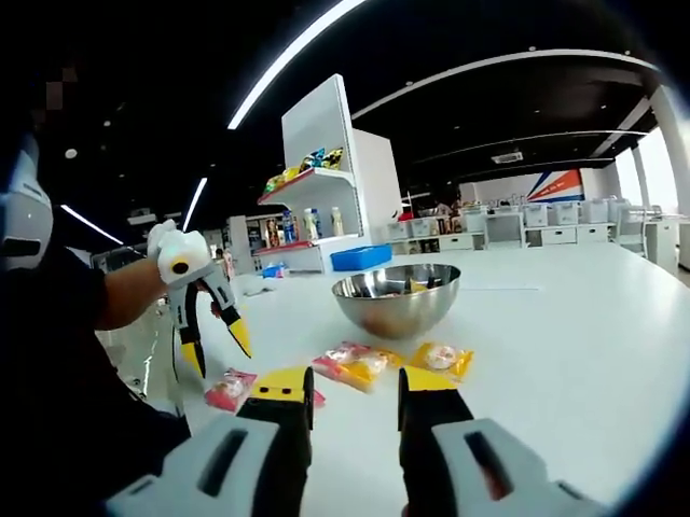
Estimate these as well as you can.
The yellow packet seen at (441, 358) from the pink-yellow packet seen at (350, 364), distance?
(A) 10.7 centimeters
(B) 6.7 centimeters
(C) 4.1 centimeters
(A) 10.7 centimeters
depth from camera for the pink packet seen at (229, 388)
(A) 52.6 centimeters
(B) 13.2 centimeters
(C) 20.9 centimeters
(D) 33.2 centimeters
(C) 20.9 centimeters
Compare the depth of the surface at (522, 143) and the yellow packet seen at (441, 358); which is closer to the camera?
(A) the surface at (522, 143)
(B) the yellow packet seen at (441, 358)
(B) the yellow packet seen at (441, 358)
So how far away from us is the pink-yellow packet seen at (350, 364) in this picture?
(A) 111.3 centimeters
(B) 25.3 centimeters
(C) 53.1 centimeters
(B) 25.3 centimeters
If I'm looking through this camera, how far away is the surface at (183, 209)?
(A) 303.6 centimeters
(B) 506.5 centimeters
(B) 506.5 centimeters
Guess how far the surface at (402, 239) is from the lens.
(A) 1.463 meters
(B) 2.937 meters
(B) 2.937 meters
